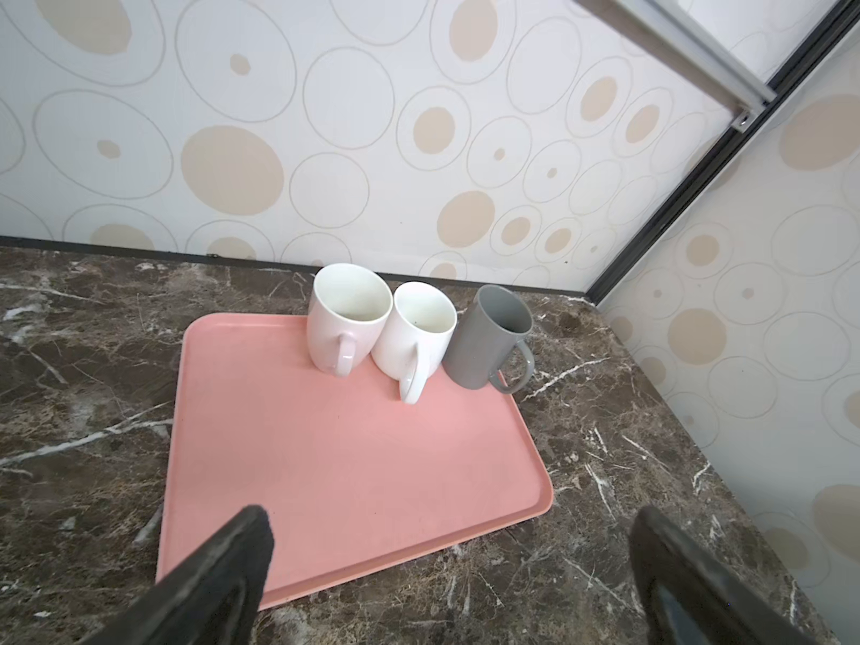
**State whether the pink tray at (380, 480) appears to the left or right of the gripper in the photo.**
left

**Is the gray mug at (494, 325) horizontally offset to the right of the gripper?**
yes

**To drag the pink tray at (380, 480) across to the gray mug at (494, 325), does it go up or down in the image?**
up

